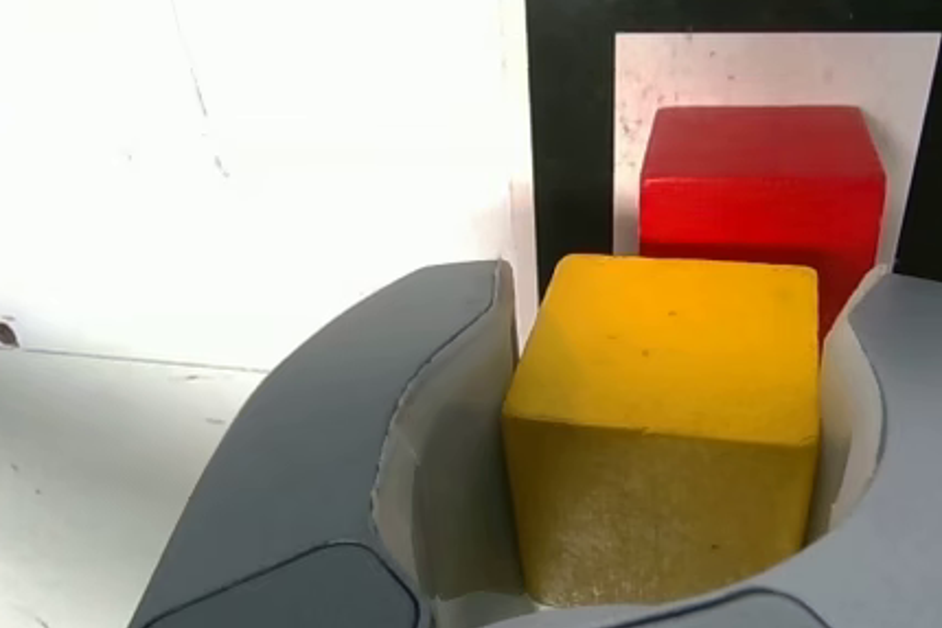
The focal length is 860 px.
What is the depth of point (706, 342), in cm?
11.8
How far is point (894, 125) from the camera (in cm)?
17.0
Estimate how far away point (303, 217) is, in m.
0.211
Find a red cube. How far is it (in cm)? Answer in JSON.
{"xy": [761, 184], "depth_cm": 14.1}
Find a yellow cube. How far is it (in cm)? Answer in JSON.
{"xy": [667, 421], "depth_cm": 10.7}
